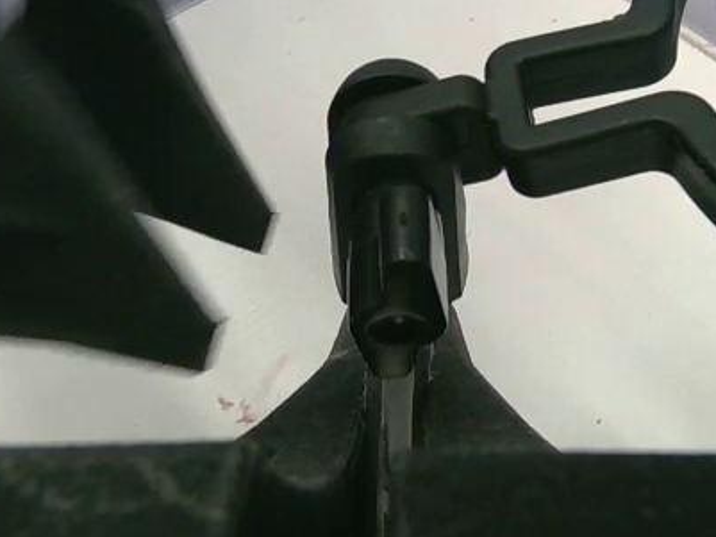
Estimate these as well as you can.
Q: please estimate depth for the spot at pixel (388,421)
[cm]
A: Around 8.7 cm
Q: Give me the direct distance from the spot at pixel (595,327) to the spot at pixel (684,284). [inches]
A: Around 2.6 in
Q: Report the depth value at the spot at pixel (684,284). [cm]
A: Around 41.3 cm
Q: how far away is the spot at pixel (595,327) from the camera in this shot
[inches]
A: Around 16.0 in
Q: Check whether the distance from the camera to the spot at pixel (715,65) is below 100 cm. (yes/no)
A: Yes
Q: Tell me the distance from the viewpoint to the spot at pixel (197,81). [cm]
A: Around 19.9 cm
